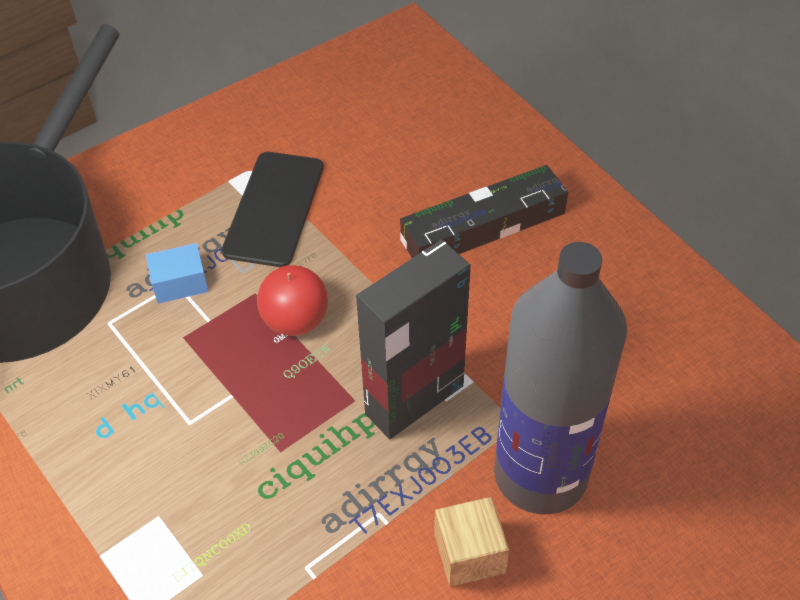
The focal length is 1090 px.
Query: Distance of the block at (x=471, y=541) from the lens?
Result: approximately 91.5 cm
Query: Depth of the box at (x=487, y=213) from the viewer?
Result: approximately 115.6 cm
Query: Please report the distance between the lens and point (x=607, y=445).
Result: approximately 102.6 cm
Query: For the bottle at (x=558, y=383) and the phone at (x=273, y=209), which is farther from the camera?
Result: the phone
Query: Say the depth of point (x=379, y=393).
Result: approximately 98.4 cm
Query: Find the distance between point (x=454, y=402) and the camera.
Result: approximately 105.7 cm
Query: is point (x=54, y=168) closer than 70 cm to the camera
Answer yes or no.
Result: no
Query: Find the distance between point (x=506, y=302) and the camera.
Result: approximately 113.0 cm
